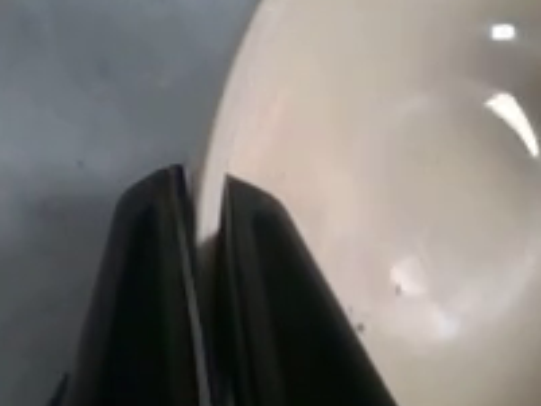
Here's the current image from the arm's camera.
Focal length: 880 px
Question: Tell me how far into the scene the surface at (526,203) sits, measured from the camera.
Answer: 179 mm

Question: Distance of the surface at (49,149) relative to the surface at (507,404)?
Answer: 577 mm

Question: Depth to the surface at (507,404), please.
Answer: 173 mm

